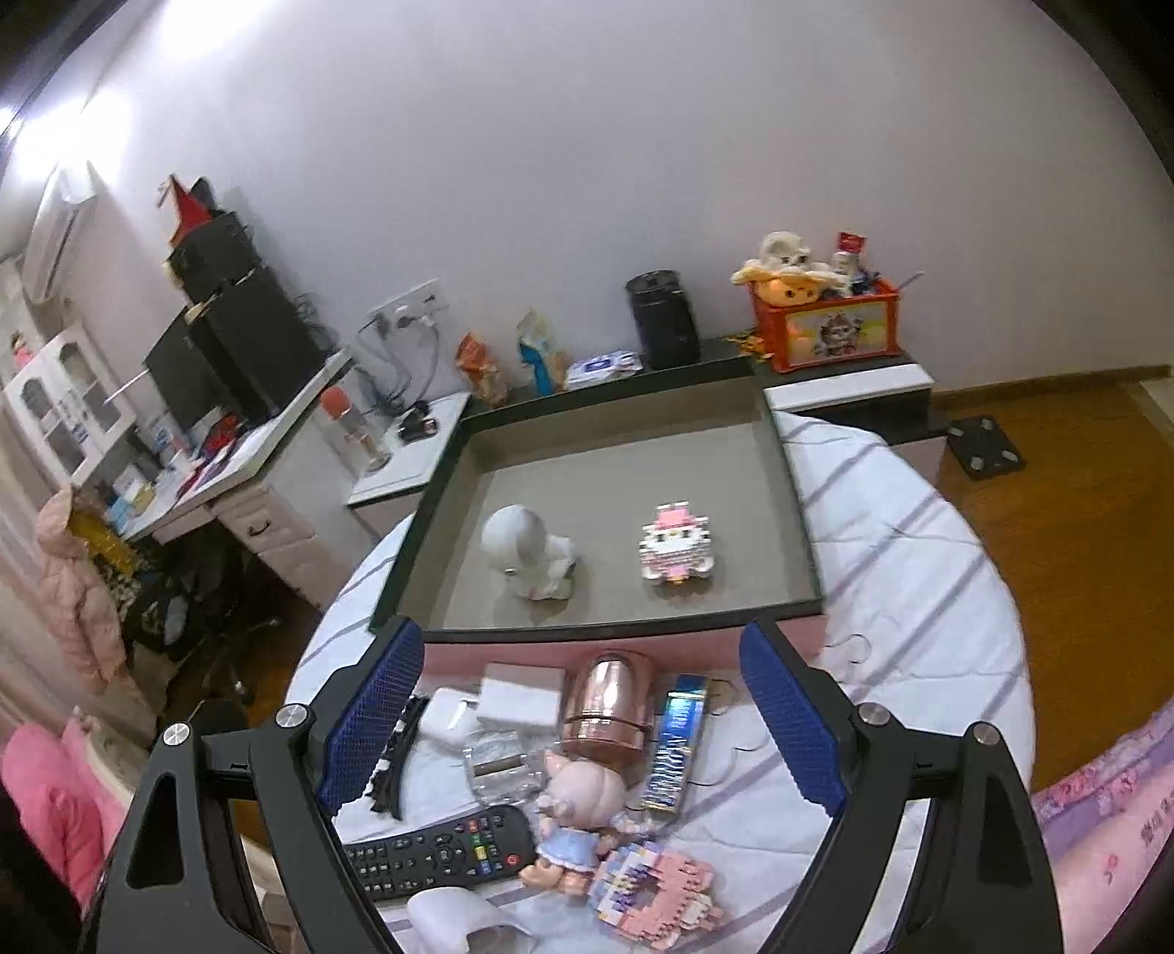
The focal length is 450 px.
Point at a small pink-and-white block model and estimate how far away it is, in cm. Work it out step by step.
Pixel: (674, 548)
Opposite edges: (639, 548), (709, 538)
Apparent size = √((709 − 639)² + (548 − 538)²) = 71 px
Physical size ≈ 4.5 cm
Depth = focal length × physical size / apparent size = 450 × 4.5 / 71 = 28.5 cm
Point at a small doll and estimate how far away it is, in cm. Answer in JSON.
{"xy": [580, 803], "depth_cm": 18.2}
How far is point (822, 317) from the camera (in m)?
0.802
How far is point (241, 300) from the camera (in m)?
0.839
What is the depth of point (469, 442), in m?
0.434
